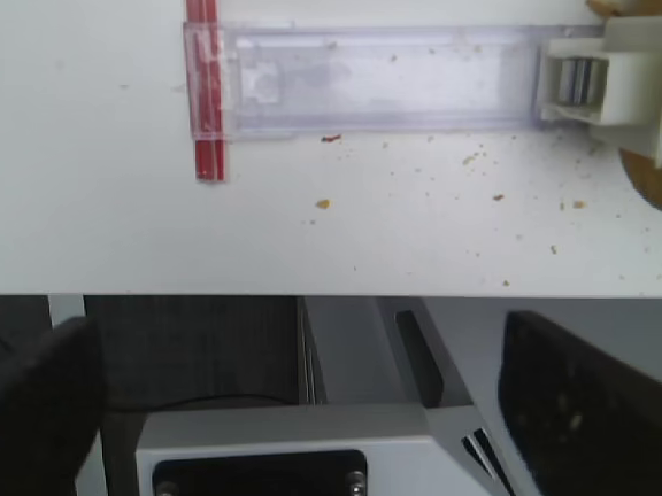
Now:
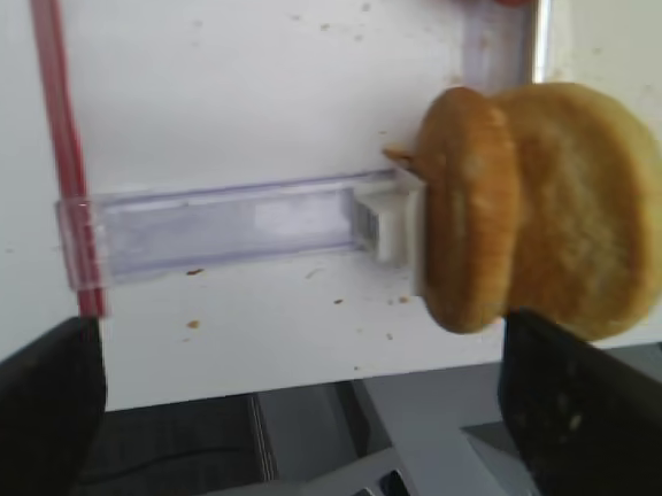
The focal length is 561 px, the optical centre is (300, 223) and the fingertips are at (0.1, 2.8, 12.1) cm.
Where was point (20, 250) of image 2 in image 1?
[136, 86]
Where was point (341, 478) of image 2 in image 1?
[447, 417]
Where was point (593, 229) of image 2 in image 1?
out of view
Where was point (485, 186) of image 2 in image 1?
out of view
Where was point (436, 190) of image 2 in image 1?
out of view
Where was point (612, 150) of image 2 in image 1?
out of view
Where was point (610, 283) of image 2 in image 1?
out of view
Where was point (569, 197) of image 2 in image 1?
out of view
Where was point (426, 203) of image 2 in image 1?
out of view
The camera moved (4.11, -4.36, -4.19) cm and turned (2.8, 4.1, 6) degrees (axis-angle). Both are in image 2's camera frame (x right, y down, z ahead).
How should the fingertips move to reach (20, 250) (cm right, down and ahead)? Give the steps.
Same point in image 1: (136, 86)
Lens distortion: small
Without the rotation = (136, 86) rotated by (-2.8, -4.1, -6) degrees = (81, 132)
Disparity in y = 132 − 250 = -118 px
Pixels from centre = 132 − 223 = -91 px
Depth = (focal length × move down − pixels from centre × move ahead) / disparity = (561 × (-4.36) − (-91) × (-4.19)) / (-118) = (-2445.96 − 381.29) / (-118) = -2827.25 / (-118) = 24.0 cm
Right of the camera = (x − centre x) × depth / focal length = (20 − 300) × 24.0 / 561 = -12.0 cm
Down from the camera = (y − centre y) × depth / focal length = (250 − 223) × 24.0 / 561 = 1.2 cm
From the fingertips = (right, down, depth) − fingertips = (-12.0, 1.2, 24.0) − (0.1, 2.8, 12.1) = (-12.1, -1.6, 11.9) cm
Would the fingertips close on that exact spot? no
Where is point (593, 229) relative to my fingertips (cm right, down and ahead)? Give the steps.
Same point in image 1: out of view, so can't triangulate
Estimated depth ≈ 17.3 cm
Right of the camera = (x − centre x) × depth / focal length = (593 − 300) × 17.3 / 561 = 9.0 cm
Down from the camera = (y − centre y) × depth / focal length = (229 − 223) × 17.3 / 561 = 0.2 cm
From the fingertips = (right, down, depth) − fingertips = (9.0, 0.2, 17.3) − (0.1, 2.8, 12.1) = (8.9, -2.6, 5.2) cm
Would the fingertips close on that exact spot? no
